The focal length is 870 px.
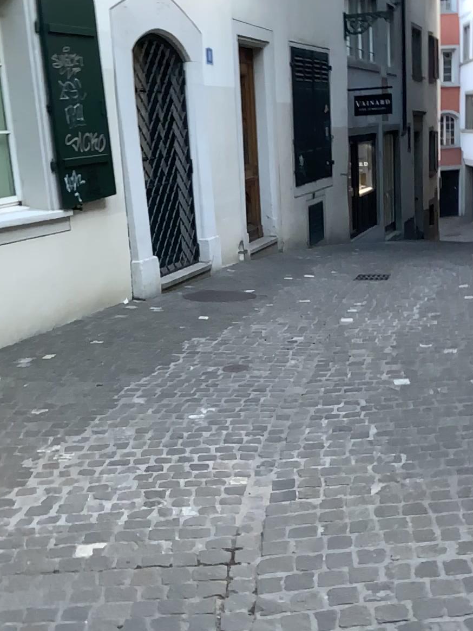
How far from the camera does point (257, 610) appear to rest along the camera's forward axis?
8.51 ft

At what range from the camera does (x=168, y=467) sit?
12.5 feet

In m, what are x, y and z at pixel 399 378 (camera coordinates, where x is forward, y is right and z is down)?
(4.79, 0.91, 0.36)

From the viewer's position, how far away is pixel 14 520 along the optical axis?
334 centimetres

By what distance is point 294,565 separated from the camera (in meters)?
2.84

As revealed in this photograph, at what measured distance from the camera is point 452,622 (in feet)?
7.77

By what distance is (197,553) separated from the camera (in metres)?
2.99

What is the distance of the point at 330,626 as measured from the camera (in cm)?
245

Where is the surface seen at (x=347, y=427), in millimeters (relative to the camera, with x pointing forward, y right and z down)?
(4114, 530, 538)

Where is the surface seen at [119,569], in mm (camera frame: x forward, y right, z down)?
(2905, -388, 849)

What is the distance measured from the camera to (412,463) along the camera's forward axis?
355cm

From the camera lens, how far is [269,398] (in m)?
4.68
